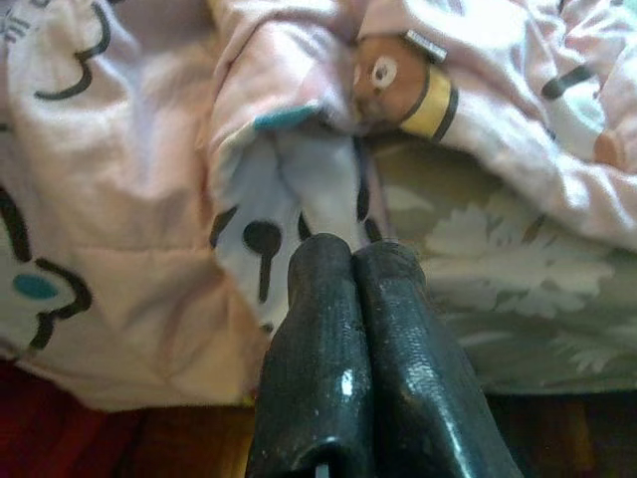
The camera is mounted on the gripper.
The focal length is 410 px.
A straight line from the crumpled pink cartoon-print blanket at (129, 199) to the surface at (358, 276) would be 165 mm long.
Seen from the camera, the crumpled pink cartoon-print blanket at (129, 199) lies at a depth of 204 mm.
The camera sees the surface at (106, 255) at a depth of 216 mm.
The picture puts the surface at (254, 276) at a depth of 182 mm.
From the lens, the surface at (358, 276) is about 80 mm away.
